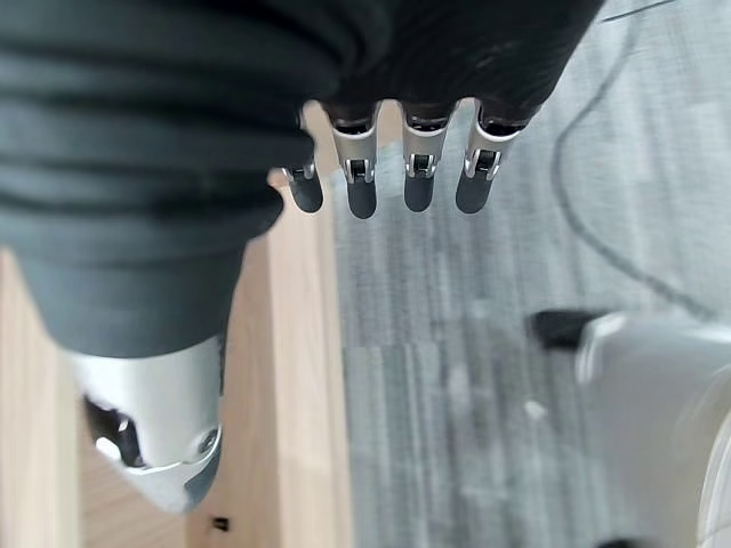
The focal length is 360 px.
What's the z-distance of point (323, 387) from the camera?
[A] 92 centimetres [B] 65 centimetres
[B]
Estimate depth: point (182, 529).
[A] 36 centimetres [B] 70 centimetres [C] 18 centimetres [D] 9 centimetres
[B]
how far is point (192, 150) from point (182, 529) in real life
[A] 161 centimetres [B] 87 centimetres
[B]
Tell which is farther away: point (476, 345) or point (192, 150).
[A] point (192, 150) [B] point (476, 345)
[B]
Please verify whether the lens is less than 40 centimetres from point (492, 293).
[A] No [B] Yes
[A]
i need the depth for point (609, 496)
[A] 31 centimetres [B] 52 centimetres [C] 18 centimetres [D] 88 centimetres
[B]
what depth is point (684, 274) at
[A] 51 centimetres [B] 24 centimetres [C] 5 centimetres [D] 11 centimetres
[A]
